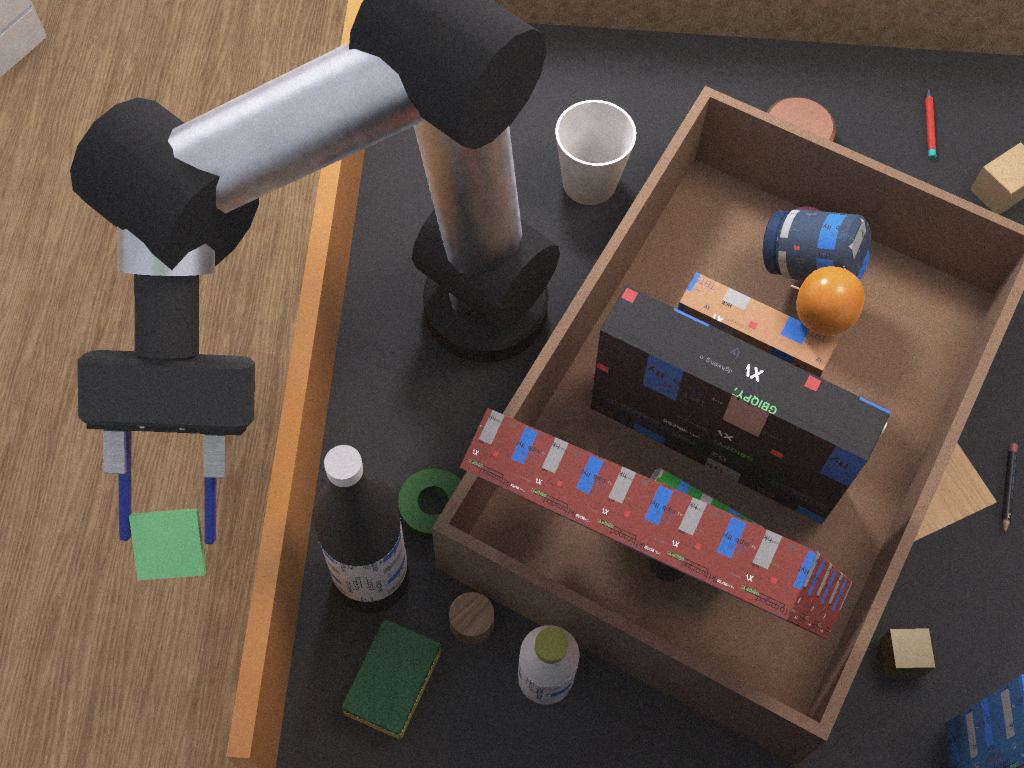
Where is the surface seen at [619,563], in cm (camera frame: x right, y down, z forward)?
(11.0, 18.3, 131.9)

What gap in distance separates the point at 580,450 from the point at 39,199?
1810mm

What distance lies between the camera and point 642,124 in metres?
1.568

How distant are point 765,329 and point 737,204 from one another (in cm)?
23.3

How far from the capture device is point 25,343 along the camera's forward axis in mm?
2388

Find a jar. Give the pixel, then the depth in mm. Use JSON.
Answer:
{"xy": [815, 243], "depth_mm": 1359}

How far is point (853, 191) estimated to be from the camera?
4.742 feet

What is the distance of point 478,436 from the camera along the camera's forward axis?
110.3 centimetres

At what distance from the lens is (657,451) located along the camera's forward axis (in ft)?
4.509

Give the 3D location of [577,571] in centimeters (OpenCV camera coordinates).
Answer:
(6.7, 19.1, 131.4)

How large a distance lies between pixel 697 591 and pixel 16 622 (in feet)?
4.387

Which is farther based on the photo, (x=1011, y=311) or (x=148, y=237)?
(x=1011, y=311)

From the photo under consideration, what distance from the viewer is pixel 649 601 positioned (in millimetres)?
1302

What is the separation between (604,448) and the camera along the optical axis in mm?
1375

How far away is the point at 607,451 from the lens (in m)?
1.373

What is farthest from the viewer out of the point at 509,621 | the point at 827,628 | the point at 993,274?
the point at 993,274

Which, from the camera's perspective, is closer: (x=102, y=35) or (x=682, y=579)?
(x=682, y=579)

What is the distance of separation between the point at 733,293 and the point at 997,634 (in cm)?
43.4

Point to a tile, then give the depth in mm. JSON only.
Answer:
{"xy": [167, 544], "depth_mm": 1141}
